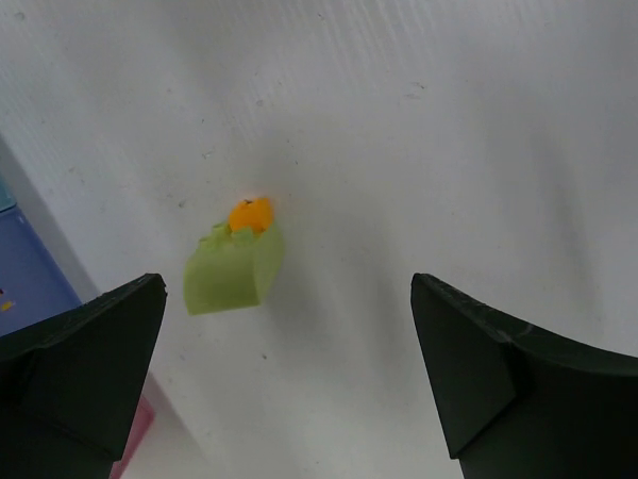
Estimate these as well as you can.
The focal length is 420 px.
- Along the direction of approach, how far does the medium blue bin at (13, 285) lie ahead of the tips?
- 2.5cm
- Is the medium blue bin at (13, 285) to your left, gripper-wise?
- Yes
